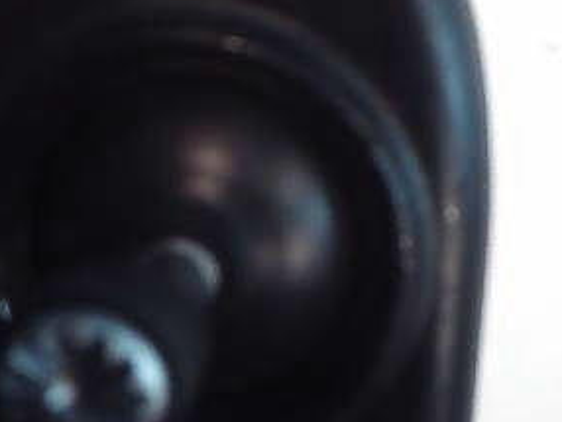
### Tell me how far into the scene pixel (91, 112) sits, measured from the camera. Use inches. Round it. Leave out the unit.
2

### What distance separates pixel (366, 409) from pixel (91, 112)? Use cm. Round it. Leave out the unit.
3

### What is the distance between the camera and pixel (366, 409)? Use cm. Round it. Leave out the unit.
6

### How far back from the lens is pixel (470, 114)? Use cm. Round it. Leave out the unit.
6

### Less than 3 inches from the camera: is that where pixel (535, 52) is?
Nope

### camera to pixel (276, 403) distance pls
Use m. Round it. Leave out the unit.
0.06

